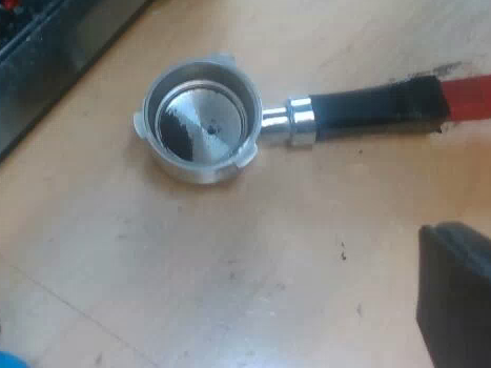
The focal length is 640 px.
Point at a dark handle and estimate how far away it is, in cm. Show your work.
Location: (407, 105)
Opposite edges: (316, 118), (446, 101)
Apparent size = sqrt((446 - 316)^2 + (118 - 101)^2) = 131 px
Real size ≈ 7.0 cm
Depth = focal length * real size / apparent size = 640 * 7.0 / 131 = 34.2 cm
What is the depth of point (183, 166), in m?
0.31
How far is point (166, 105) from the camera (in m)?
0.33
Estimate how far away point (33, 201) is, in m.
0.33
